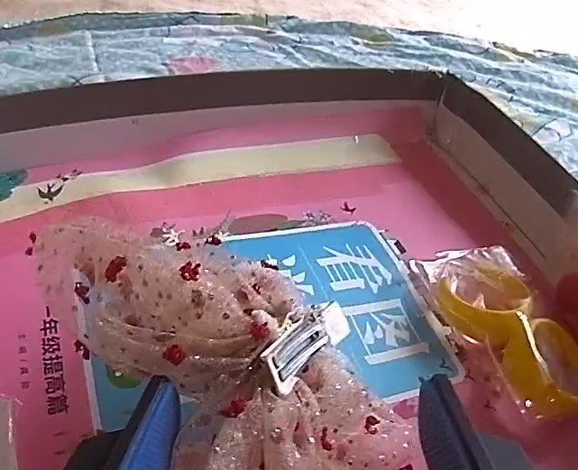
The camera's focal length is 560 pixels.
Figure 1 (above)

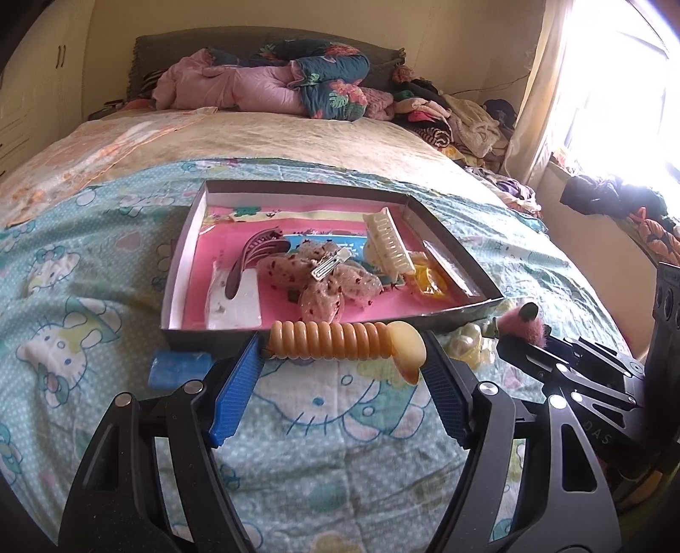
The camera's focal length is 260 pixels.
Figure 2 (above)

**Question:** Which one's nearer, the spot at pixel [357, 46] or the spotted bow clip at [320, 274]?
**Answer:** the spotted bow clip at [320, 274]

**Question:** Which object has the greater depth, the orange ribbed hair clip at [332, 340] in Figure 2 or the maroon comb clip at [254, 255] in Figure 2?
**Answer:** The maroon comb clip is farther.

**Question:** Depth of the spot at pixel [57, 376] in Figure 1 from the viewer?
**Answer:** 16.0 cm, roughly.

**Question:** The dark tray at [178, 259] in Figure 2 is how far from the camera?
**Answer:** Around 18.5 cm.

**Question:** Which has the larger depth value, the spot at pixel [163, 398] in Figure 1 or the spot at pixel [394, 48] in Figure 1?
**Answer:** That's the spot at pixel [394, 48] in Figure 1.

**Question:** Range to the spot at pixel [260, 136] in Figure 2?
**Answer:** Looks like 61.5 cm.

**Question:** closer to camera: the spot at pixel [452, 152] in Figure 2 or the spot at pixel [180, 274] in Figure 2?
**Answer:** Closer: the spot at pixel [180, 274] in Figure 2

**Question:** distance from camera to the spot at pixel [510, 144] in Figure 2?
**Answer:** 144.2 cm from the camera.

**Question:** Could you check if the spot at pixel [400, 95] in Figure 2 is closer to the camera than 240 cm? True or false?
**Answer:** True.

